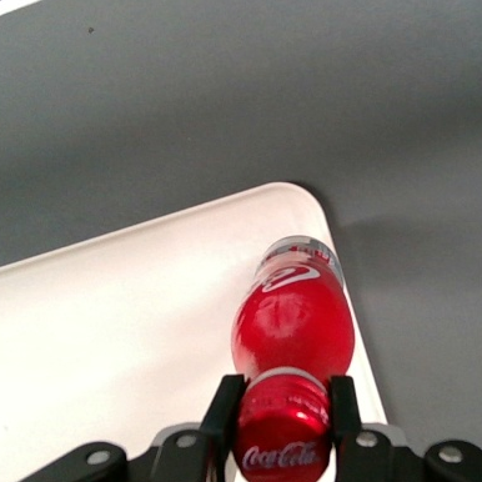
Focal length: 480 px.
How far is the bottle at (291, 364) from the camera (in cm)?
16.8
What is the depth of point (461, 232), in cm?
37.2
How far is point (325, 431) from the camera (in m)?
0.121
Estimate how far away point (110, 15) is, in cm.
35.8
